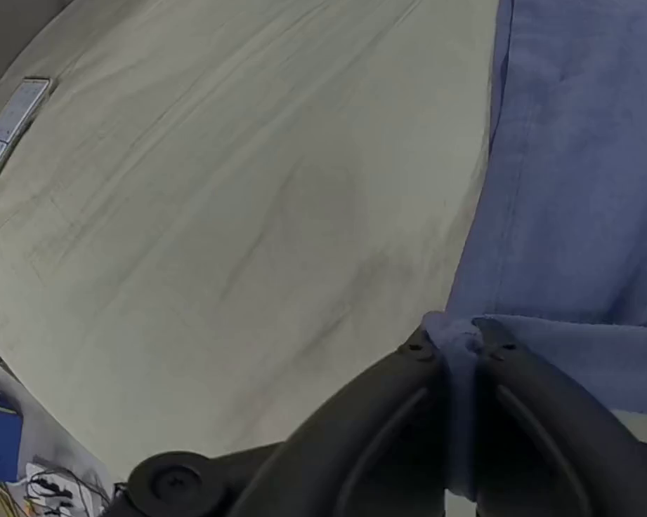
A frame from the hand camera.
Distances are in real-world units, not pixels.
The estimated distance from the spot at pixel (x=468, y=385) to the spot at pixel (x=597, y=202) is 12.2 cm.
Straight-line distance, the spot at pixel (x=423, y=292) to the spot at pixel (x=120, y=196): 19.9 cm.
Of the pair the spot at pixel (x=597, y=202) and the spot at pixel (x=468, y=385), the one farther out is the spot at pixel (x=597, y=202).
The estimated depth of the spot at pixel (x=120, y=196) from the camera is 24.9 cm.
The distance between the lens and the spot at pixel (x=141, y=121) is 27.7 cm.
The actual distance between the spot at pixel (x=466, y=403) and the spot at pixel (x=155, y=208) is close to 20.6 cm.
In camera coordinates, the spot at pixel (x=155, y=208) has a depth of 23.5 cm.
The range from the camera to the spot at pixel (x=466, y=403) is 9.2 cm.
